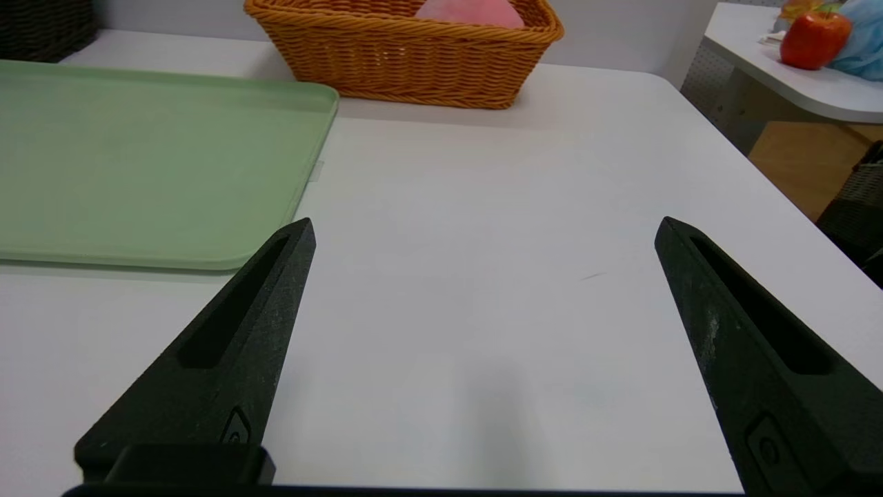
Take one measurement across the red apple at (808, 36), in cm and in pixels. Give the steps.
Real size ≈ 7.5 cm
Endpoints: (790, 28), (839, 52)
Size in the image = √((839 - 790)² + (52 - 28)²) = 55 px
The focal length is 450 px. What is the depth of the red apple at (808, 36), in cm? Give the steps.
Depth = focal length × real size / size in the image = 450 × 7.5 / 55 = 61.4 cm
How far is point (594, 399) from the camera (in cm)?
21.7
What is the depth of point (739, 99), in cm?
84.2
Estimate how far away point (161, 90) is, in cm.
43.2
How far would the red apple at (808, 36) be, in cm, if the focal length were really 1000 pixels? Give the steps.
Depth = focal length × real size / size in the image = 1000 × 7.5 / 55 = 136.4 cm
